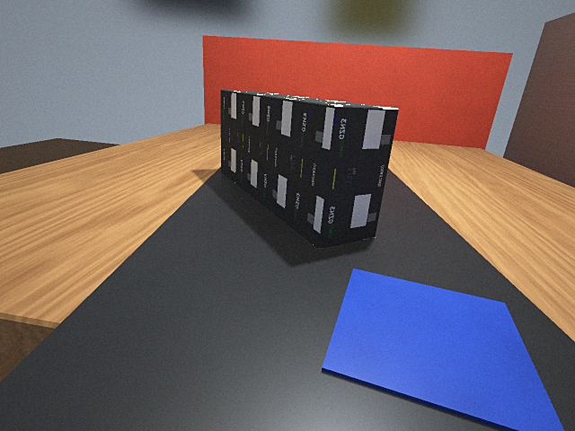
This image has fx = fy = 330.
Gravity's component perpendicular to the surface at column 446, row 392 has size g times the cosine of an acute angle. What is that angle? About 0 degrees.
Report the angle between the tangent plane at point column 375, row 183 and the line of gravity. About 0 degrees.
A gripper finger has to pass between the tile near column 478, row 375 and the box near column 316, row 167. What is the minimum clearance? About 37 millimetres.
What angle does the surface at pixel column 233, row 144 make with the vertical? About 0 degrees.
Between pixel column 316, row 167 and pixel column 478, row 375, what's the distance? About 159 millimetres.
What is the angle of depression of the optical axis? About 22 degrees.
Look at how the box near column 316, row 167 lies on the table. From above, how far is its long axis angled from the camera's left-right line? About 61 degrees.
